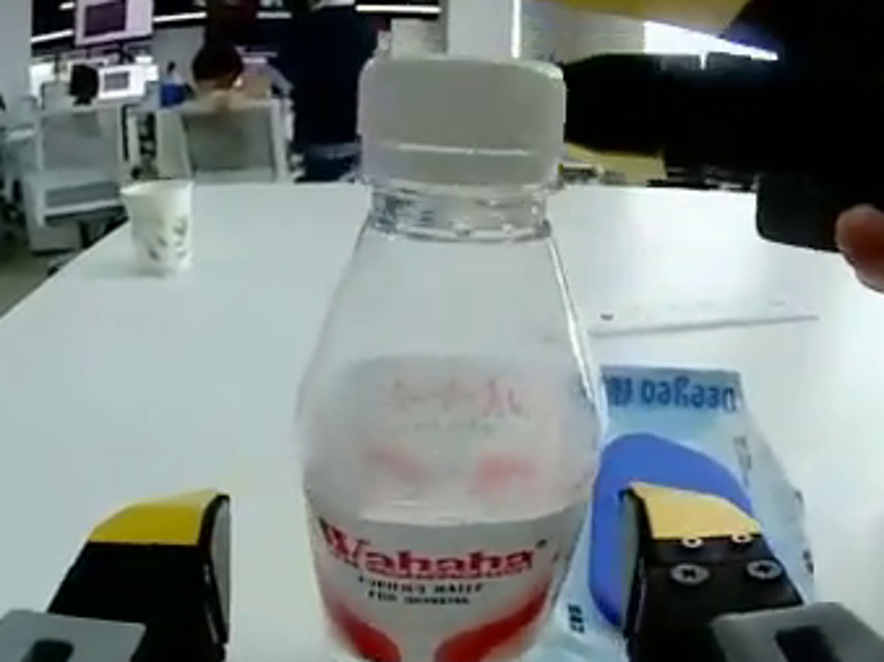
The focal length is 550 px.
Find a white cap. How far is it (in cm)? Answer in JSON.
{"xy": [444, 118], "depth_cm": 7.1}
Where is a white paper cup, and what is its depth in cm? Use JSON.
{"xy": [160, 207], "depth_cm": 47.8}
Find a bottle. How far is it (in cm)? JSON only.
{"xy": [449, 405], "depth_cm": 7.7}
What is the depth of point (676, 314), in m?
0.427
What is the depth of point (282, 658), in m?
0.147
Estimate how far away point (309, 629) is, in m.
0.161
